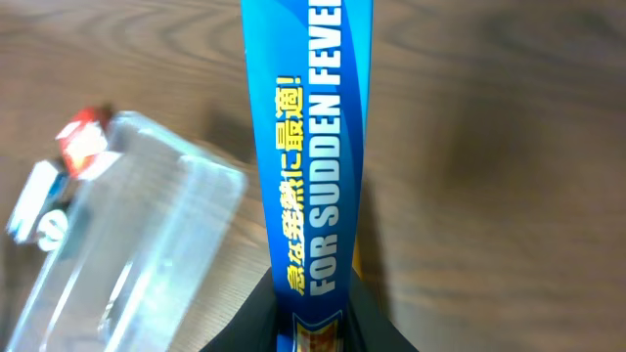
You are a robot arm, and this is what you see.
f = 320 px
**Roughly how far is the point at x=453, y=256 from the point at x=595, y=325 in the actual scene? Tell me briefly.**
10.7 cm

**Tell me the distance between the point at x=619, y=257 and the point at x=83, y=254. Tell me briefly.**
~61.4 cm

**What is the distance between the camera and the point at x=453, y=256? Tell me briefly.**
Estimated at 28.2 cm.

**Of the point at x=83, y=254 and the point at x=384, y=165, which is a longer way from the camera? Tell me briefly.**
Looks like the point at x=83, y=254.

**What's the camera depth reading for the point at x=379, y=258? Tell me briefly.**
30.6 cm.

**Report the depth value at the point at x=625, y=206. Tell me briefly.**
Somewhere near 24.3 cm.

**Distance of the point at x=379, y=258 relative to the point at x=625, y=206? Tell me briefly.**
The distance is about 19.6 cm.

